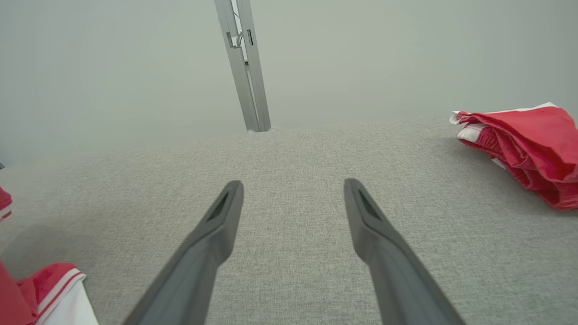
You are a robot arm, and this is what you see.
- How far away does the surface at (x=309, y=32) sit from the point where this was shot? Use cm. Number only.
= 61.7
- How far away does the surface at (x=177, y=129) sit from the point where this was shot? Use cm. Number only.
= 77.1
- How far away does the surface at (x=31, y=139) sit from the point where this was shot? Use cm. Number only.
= 81.5
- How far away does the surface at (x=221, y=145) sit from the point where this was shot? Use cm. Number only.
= 40.0
